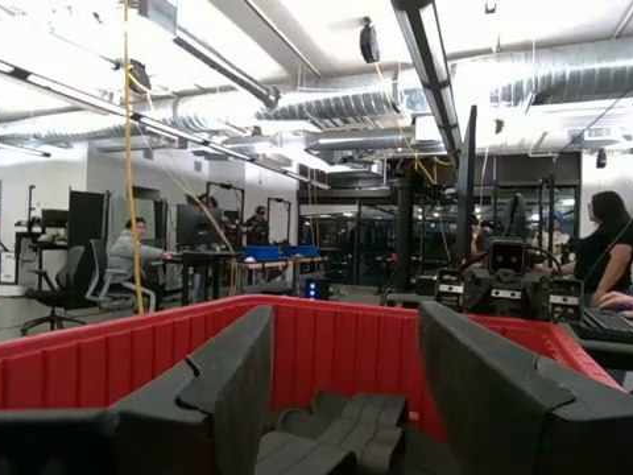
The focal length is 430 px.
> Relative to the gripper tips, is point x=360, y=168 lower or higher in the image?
higher
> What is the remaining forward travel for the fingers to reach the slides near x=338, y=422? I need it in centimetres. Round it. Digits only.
27
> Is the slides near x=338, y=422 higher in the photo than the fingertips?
no
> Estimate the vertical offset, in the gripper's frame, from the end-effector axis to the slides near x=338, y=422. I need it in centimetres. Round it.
29 down
